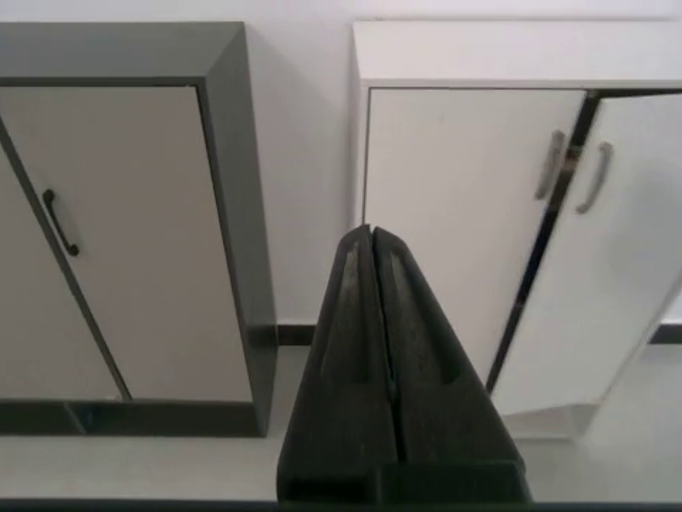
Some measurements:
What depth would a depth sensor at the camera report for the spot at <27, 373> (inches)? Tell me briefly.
Roughly 32.4 in.

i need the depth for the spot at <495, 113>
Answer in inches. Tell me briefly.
Close to 20.5 in.

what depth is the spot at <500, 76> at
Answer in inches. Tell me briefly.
The depth is 19.9 in.

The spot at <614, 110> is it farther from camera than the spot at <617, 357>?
No.

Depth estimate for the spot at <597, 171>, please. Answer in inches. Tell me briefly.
I'd say 22.6 in.

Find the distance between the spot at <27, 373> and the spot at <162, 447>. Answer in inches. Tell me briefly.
That's roughly 12.0 in.

